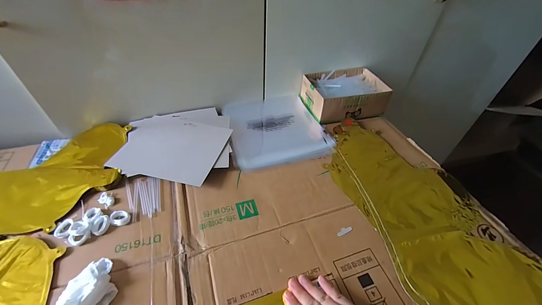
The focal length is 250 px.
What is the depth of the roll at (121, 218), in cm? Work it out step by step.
Endpoints: (109, 217), (130, 217)
True size ≈ 3.3 cm
Size in the image = 130 − 109 = 21 px
Distance from the camera = focal length × true size / size in the image = 250 × 3.3 / 21 = 39.3 cm
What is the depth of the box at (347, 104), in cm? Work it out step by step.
Endpoints: (301, 100), (391, 88)
True size ≈ 22.9 cm
Size in the image = √((391 − 301)² + (100 − 88)²) = 91 px
Distance from the camera = focal length × true size / size in the image = 250 × 22.9 / 91 = 62.9 cm
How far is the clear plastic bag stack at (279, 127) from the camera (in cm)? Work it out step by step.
Endpoints: (234, 158), (334, 140)
True size ≈ 24.1 cm
Size in the image = √((334 − 234)² + (158 − 140)²) = 102 px
Distance from the camera = focal length × true size / size in the image = 250 × 24.1 / 102 = 59.1 cm
